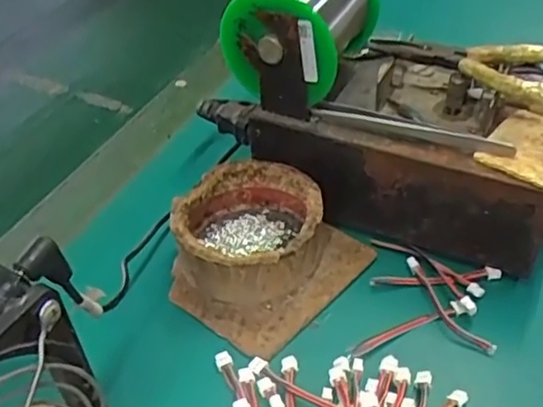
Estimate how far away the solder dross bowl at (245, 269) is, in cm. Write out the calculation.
Opposite edges: (169, 222), (322, 222)
Physical size ≈ 8.9 cm
Apparent size = 322 - 169 = 153 px
Focal length ≈ 620 px
Depth = focal length × physical size / apparent size = 620 × 8.9 / 153 = 36.1 cm
